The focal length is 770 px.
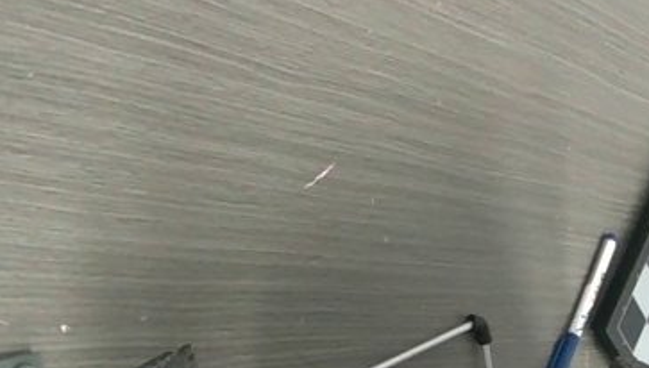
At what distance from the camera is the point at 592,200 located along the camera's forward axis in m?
0.62

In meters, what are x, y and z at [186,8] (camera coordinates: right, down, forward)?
(-0.064, -0.083, 0.391)

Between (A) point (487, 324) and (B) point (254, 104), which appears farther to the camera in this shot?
(A) point (487, 324)

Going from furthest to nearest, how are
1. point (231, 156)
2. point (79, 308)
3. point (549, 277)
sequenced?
point (549, 277)
point (231, 156)
point (79, 308)

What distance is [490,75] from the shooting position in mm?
540

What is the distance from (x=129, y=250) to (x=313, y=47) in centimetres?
15.5

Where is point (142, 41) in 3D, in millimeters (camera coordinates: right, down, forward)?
(-82, -63, 374)

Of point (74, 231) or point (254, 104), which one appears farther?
point (254, 104)

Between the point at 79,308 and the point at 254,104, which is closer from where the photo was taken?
the point at 79,308

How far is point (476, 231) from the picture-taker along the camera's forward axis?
521 mm

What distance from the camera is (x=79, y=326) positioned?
1.131 ft

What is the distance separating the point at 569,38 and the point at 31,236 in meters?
0.44

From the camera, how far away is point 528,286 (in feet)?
1.83

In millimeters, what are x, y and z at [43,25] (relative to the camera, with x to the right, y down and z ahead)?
(-115, -64, 346)

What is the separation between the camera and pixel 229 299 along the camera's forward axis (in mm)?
394

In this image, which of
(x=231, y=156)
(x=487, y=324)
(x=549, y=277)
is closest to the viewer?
(x=231, y=156)

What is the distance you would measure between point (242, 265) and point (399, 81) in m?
0.16

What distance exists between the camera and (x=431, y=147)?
0.50 metres

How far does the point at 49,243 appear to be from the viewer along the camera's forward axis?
339 millimetres

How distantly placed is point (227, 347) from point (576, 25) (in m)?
0.40

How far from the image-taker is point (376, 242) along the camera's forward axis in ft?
1.51

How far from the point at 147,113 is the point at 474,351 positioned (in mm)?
272

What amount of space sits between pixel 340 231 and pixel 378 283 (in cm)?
4.3
